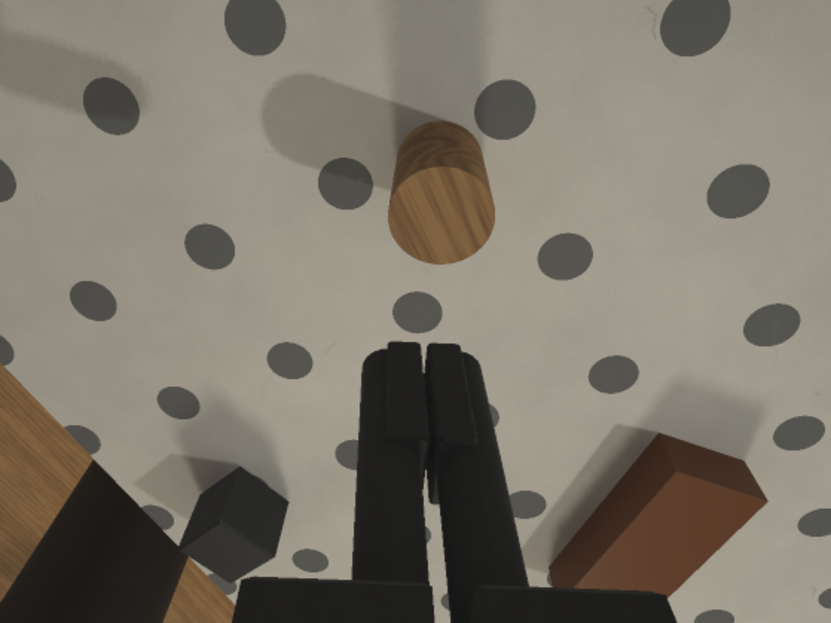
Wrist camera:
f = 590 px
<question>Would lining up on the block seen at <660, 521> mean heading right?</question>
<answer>yes</answer>
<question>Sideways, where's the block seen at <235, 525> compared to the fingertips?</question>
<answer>Just about 0.063 m to the left.</answer>
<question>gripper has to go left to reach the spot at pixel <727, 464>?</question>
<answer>no</answer>
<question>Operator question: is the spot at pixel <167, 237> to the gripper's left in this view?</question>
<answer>yes</answer>
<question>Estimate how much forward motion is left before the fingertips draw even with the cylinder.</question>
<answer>0.049 m forward.</answer>
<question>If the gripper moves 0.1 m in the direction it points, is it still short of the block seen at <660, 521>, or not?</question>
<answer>no</answer>
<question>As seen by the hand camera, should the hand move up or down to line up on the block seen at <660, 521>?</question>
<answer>It has to go down to point at the block seen at <660, 521>.</answer>
